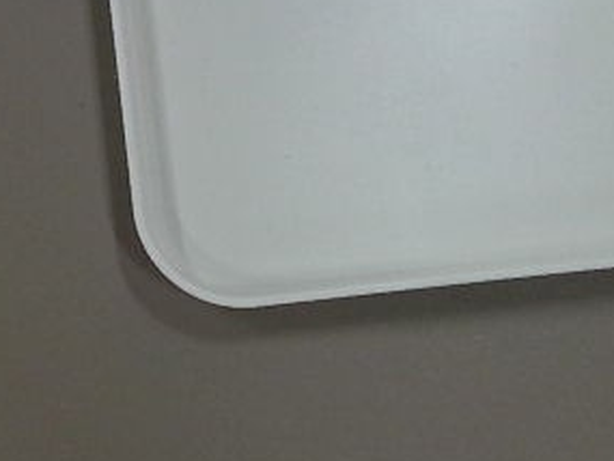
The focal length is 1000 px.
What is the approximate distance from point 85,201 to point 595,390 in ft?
0.588

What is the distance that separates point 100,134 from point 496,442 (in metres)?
0.164

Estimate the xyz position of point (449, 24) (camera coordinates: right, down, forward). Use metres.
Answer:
(0.049, -0.072, 0.366)

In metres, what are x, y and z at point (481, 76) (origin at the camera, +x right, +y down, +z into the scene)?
(0.060, -0.054, 0.363)

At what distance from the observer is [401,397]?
1.077ft

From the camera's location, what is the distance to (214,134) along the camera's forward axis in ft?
1.107

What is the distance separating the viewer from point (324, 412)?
32.2cm

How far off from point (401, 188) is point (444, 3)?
0.235 feet

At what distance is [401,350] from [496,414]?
0.121ft

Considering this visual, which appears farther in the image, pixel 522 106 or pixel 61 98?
pixel 522 106

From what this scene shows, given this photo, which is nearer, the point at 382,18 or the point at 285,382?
the point at 285,382

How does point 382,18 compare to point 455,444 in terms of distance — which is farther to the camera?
point 382,18

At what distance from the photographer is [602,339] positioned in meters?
0.348

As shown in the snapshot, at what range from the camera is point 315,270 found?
33.2cm

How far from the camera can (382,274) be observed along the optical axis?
336mm

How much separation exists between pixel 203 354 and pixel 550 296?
0.119 meters

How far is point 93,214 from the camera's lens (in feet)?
1.056

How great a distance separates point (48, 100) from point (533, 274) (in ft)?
0.556

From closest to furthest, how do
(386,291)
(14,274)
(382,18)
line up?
1. (14,274)
2. (386,291)
3. (382,18)

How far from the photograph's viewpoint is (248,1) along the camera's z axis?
35.2 centimetres

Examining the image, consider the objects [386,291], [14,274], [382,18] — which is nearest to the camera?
[14,274]

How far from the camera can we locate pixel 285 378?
32.2cm

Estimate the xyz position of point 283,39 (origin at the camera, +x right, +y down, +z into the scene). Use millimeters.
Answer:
(-9, -66, 351)
